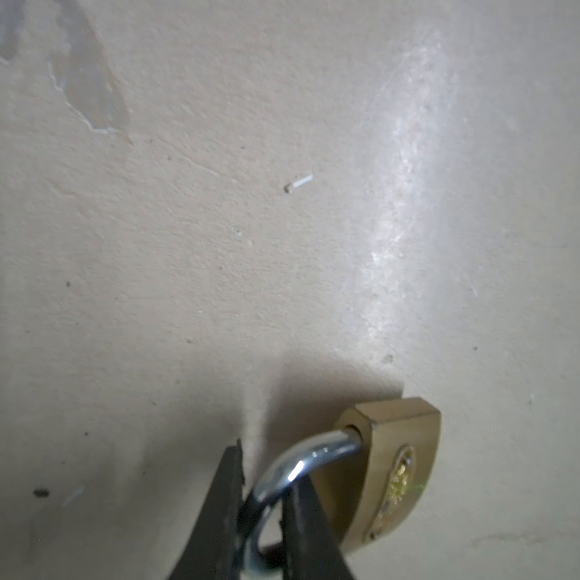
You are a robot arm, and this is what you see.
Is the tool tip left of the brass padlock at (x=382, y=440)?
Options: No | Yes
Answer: Yes
